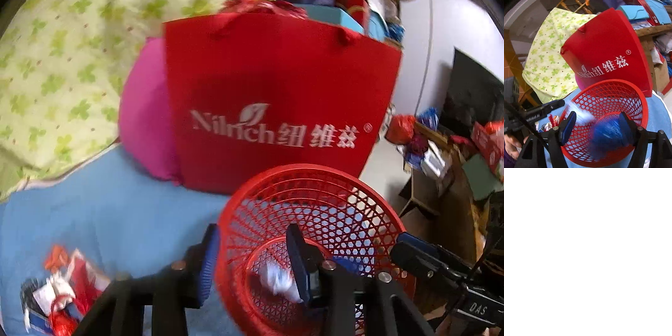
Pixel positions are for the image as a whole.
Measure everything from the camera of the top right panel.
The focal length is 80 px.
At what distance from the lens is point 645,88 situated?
227mm

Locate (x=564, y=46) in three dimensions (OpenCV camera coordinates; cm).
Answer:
(-8.7, -13.7, 26.1)

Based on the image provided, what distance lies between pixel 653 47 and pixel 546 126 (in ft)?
3.149

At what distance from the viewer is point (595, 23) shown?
0.165 meters

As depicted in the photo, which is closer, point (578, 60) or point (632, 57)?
point (632, 57)

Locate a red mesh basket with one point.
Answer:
(608, 81)

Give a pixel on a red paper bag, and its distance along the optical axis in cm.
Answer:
(608, 45), 19.5 cm

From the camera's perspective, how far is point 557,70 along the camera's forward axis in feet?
3.593

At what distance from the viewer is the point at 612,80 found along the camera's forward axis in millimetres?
228

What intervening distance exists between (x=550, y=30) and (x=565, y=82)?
878mm

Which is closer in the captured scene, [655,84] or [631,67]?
[631,67]

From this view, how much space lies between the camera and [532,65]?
1.061 m

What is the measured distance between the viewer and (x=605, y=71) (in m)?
0.258

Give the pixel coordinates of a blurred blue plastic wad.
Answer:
(608,134)

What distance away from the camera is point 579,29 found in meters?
0.186

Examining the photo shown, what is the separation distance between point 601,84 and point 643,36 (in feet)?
1.368

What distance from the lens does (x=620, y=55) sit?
198 millimetres

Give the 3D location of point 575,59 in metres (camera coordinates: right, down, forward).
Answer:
(-0.046, -0.092, 0.282)

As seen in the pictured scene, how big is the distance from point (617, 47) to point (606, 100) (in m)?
0.181

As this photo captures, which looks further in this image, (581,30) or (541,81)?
(541,81)
